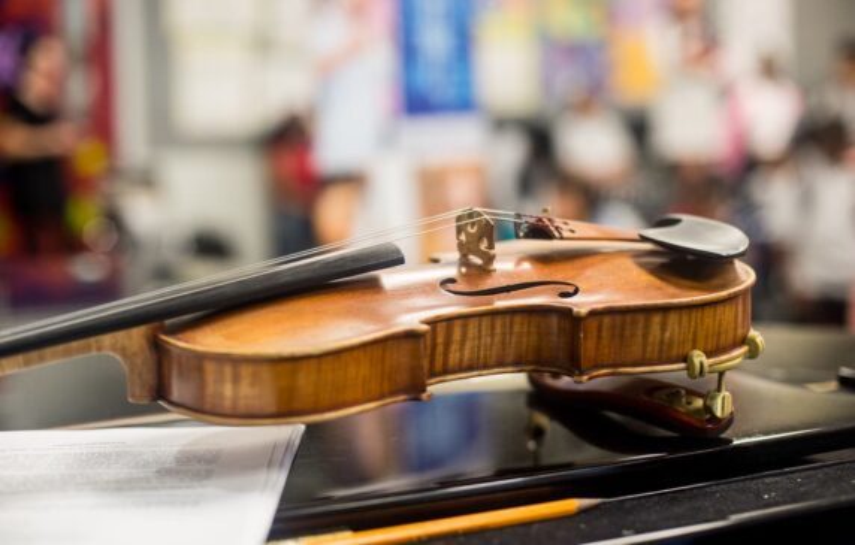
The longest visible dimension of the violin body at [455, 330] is 32.9 cm.
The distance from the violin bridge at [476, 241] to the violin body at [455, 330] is 7.3 cm.
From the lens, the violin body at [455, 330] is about 70.0 cm away.
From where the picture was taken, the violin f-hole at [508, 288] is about 73.6 cm away.
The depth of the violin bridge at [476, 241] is 75.4 cm.
